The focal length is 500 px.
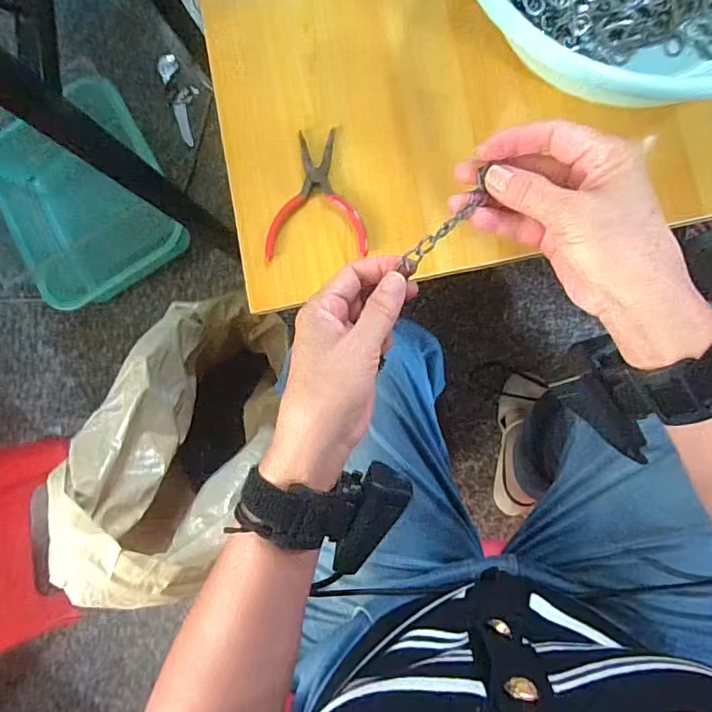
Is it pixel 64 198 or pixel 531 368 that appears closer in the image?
pixel 531 368

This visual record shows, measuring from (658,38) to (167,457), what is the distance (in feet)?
1.937

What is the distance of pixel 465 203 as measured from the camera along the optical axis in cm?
31.0

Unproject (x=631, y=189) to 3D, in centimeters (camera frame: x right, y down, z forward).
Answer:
(14.1, -8.6, 25.6)

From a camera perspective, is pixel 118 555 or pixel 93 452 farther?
pixel 93 452

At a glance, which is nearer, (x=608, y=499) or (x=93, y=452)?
(x=608, y=499)

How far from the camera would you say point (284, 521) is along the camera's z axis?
0.277m

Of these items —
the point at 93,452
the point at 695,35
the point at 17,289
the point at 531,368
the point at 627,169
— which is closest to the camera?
the point at 627,169

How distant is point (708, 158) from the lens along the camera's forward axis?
0.393 meters

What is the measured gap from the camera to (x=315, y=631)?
44.2cm

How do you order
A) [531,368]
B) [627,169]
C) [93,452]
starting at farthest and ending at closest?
1. [531,368]
2. [93,452]
3. [627,169]

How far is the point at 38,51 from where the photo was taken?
45.6cm

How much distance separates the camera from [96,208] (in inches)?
42.36

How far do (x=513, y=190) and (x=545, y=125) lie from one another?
38 mm

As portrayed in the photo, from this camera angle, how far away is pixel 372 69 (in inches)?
17.00

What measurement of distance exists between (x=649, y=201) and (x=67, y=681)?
1.217 m

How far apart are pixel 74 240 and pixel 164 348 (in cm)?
59.8

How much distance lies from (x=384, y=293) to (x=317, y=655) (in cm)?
32.5

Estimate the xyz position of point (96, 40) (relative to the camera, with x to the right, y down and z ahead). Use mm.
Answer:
(-533, -647, 1022)

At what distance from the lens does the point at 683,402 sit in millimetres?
265

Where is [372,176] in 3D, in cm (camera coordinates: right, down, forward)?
(1.4, -15.4, 42.6)

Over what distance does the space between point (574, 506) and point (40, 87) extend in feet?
2.034

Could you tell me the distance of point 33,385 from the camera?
1002 millimetres
